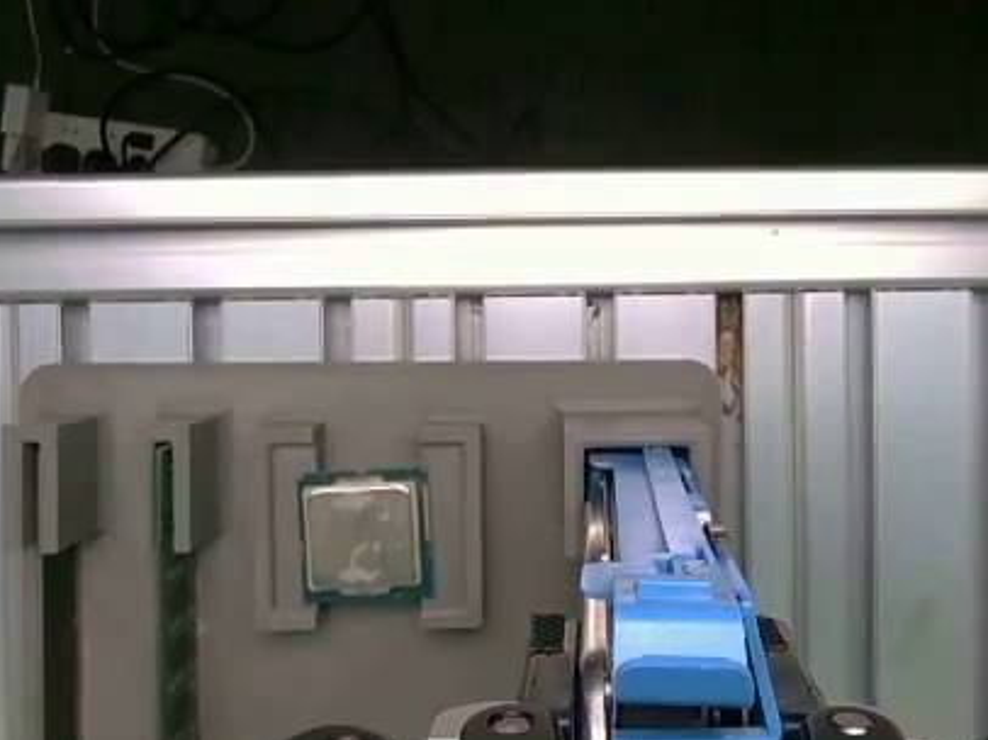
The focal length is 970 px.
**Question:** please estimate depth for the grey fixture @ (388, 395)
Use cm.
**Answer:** About 28.2 centimetres

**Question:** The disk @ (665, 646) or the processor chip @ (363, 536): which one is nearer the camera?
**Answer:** The disk

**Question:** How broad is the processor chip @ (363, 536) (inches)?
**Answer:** About 1.4 inches

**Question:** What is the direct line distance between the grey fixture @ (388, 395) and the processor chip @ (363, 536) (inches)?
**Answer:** About 1.6 inches

